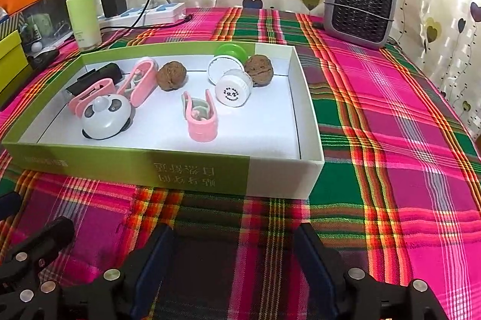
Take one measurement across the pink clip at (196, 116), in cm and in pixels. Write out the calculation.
Actual span ≈ 2.1 cm
Edge pixels: (185, 118), (216, 114)
Span in the image = √((216 − 185)² + (118 − 114)²) = 31 px
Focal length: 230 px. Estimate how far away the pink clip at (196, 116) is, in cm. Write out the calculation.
Distance = focal length × actual span ÷ span in the image = 230 × 2.1 ÷ 31 = 15.6 cm
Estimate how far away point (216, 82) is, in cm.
20.1
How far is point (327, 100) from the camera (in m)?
0.197
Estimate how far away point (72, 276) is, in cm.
10.3
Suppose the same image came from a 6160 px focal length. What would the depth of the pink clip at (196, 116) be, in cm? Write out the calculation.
Distance = focal length × actual span ÷ span in the image = 6160 × 2.1 ÷ 31 = 417.3 cm
